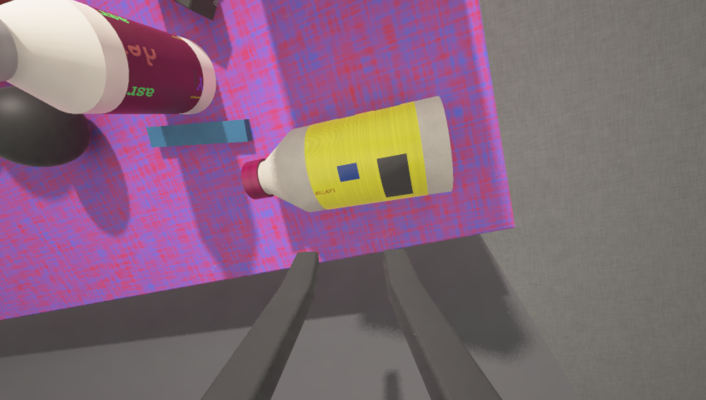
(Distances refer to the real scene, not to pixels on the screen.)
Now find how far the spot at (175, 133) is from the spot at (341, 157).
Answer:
around 0.171 metres
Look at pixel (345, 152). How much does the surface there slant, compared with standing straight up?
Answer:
around 70 degrees
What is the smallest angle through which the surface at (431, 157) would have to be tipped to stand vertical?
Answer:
around 86 degrees
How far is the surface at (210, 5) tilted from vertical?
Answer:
around 0 degrees
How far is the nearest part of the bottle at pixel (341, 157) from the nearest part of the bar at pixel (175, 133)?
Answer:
around 0.025 metres
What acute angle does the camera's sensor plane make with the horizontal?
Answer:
around 20 degrees
